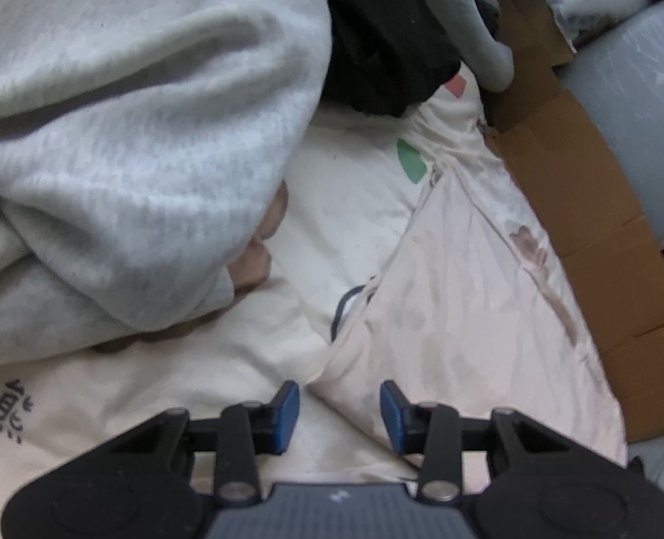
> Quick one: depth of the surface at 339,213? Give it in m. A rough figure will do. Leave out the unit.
0.24
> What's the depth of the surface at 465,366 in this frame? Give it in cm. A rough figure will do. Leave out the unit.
22
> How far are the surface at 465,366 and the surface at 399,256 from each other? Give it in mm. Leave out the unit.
91
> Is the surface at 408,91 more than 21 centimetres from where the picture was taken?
Yep.
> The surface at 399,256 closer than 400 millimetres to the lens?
Yep.
